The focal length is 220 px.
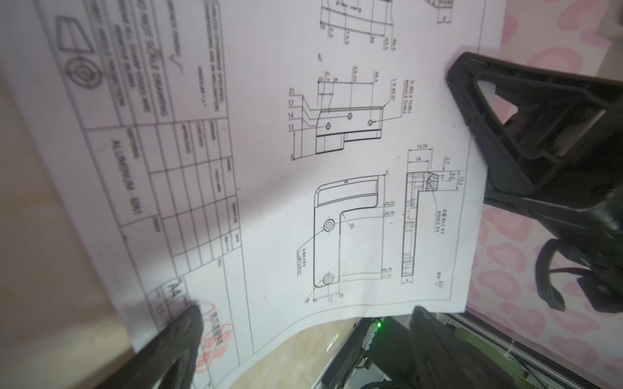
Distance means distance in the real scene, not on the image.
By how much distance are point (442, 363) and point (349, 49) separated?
5.00 inches

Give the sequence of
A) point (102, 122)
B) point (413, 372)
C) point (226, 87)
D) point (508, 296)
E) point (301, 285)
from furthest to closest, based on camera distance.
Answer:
point (508, 296) > point (413, 372) > point (301, 285) > point (226, 87) > point (102, 122)

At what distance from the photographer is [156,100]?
6.4 centimetres

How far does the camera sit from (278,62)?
8.8 centimetres

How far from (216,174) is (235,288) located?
0.05m

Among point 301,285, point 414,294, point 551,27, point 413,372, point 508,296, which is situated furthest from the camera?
point 508,296

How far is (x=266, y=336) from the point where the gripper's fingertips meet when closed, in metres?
0.05

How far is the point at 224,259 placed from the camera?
9.4 cm

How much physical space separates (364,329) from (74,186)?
1.018ft

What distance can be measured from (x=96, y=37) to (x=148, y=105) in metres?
0.02

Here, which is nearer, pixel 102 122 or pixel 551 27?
pixel 102 122

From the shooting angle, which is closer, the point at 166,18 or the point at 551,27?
the point at 166,18

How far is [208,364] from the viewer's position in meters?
0.10

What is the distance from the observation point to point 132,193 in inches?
2.54

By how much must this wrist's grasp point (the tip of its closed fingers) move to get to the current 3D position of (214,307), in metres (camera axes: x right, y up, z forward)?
(-0.040, 0.004, 0.004)

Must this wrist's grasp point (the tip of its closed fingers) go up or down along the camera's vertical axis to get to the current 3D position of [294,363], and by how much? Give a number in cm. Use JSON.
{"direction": "down", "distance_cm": 7.7}

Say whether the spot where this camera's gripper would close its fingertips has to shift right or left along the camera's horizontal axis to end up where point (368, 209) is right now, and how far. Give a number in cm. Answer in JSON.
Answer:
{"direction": "right", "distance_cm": 4.4}

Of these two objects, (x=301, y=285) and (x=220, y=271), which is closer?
(x=220, y=271)

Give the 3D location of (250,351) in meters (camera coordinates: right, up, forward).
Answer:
(-0.032, -0.085, 0.127)

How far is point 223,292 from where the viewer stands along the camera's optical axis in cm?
9.9

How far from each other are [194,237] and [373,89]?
11.4 cm

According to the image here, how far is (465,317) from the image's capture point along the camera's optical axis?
555mm

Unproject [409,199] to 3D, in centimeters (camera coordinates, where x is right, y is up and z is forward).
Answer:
(7.4, -0.4, 15.5)

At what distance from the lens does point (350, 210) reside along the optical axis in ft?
0.48

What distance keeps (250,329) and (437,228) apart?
0.468 ft

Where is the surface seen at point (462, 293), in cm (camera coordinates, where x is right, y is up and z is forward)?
(12.4, -7.3, 17.4)

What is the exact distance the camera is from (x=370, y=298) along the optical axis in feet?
0.57
